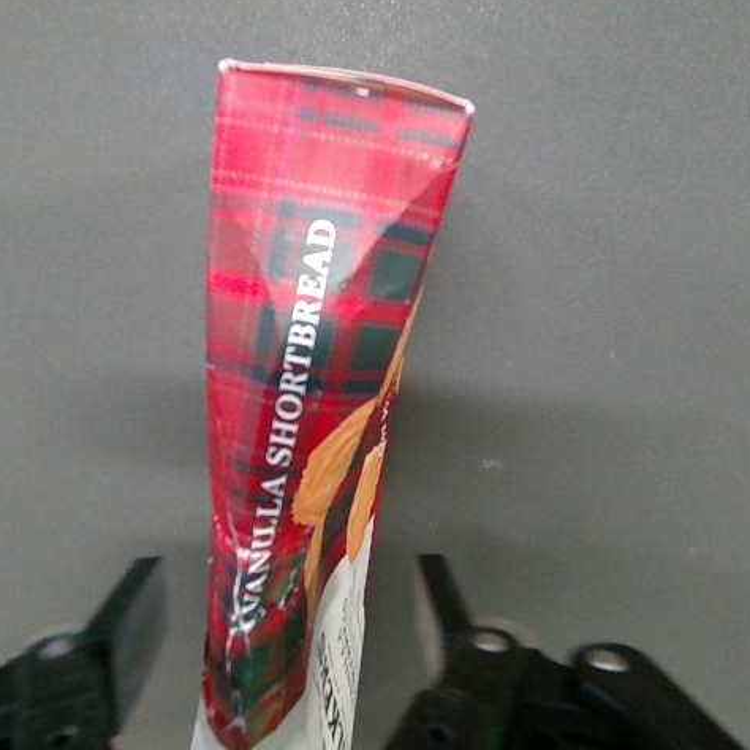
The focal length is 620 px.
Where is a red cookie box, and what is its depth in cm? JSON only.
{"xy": [318, 388], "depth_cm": 10.5}
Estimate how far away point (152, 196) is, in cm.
20.6
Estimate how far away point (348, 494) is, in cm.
14.4
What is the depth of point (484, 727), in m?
0.083
